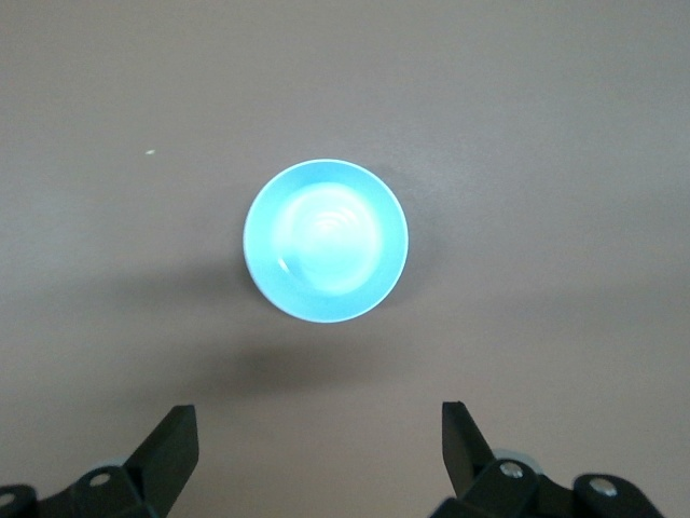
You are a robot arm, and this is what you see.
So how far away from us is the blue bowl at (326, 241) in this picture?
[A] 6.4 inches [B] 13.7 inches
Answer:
B
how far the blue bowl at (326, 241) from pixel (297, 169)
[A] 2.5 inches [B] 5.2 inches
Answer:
A
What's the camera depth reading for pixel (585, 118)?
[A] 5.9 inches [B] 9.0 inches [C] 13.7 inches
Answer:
C
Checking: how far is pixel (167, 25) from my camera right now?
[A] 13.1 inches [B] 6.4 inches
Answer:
A
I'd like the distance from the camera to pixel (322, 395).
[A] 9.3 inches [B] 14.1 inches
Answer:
B
